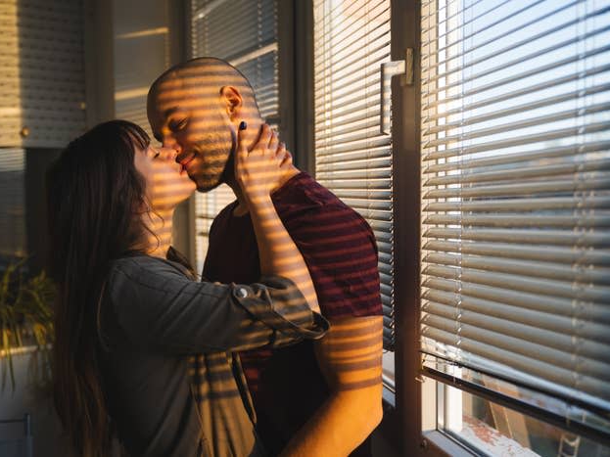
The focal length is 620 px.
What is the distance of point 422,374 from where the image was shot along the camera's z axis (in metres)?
1.42

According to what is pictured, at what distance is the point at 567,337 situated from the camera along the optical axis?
1.01 meters

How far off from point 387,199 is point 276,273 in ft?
1.83

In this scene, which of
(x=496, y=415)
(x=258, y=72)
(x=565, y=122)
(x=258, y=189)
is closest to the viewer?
(x=565, y=122)

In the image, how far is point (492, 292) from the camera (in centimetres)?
118

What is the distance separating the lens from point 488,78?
1.22 metres

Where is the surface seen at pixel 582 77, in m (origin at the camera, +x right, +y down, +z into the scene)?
(0.43, -0.24, 0.96)

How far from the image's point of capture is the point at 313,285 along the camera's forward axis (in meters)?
1.15

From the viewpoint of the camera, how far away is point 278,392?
1.25 meters

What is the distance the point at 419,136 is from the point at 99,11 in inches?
105

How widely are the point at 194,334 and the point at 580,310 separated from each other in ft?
2.06

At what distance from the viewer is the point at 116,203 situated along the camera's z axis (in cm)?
115

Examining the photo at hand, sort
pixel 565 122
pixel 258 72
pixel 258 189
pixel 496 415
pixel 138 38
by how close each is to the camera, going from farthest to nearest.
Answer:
1. pixel 138 38
2. pixel 258 72
3. pixel 496 415
4. pixel 258 189
5. pixel 565 122

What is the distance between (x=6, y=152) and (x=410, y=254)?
2938mm

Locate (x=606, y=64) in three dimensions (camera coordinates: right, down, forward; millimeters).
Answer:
(457, -249, 924)

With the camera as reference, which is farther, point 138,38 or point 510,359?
point 138,38

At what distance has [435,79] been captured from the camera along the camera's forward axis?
135 cm

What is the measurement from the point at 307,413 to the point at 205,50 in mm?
2147

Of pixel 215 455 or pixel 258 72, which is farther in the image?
pixel 258 72

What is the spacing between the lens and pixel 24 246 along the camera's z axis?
3.66 meters

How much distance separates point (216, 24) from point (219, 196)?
0.78 metres

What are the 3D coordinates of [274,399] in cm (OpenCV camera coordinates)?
(-6, 35, 124)

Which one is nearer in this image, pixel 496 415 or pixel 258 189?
pixel 258 189
